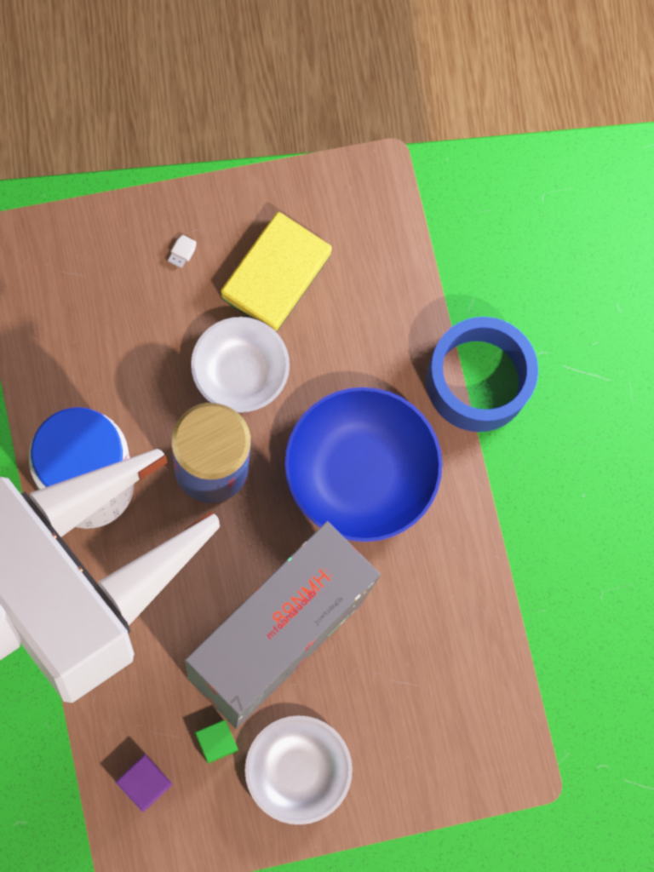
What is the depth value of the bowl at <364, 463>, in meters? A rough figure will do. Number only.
1.7
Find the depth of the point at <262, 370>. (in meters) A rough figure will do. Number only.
1.7
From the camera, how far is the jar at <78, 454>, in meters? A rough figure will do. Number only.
1.5
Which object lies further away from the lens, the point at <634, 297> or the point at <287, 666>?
point at <634, 297>
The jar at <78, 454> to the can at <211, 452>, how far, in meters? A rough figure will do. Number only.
0.1
